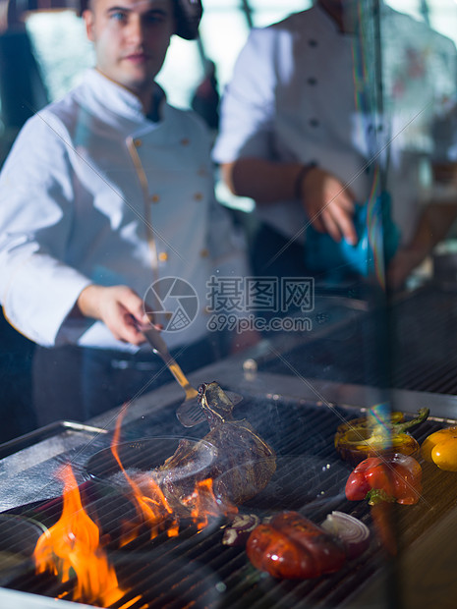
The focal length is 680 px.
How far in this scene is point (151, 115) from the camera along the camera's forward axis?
46.9 inches

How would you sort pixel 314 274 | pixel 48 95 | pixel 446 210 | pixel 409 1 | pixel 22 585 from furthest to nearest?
pixel 446 210, pixel 409 1, pixel 314 274, pixel 48 95, pixel 22 585

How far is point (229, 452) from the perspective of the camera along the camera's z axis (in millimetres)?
800

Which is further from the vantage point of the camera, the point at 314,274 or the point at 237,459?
the point at 314,274

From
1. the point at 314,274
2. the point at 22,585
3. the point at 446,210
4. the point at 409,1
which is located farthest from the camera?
the point at 446,210

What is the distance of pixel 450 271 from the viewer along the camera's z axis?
204 centimetres

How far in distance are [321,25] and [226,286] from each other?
2.32 ft

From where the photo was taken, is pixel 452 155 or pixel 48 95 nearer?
pixel 48 95

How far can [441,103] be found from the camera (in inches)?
90.2

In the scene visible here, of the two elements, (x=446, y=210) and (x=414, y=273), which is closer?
(x=414, y=273)

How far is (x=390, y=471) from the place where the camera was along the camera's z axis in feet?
2.52

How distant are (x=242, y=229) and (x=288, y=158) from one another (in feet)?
0.85

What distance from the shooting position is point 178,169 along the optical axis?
1296 millimetres

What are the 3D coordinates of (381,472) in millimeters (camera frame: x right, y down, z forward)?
(170, 187, 756)

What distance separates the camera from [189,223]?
1314 mm

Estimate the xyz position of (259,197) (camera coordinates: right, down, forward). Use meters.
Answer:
(0.07, -0.25, 1.58)

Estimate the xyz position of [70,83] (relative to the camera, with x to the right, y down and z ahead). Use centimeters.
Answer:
(-26, -36, 111)

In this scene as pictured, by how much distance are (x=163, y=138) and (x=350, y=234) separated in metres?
0.42

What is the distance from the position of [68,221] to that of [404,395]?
61 centimetres

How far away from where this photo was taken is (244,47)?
4.71ft

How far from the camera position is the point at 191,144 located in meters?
1.33

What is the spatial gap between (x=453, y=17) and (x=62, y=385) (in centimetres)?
149

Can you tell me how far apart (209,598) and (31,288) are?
2.00ft
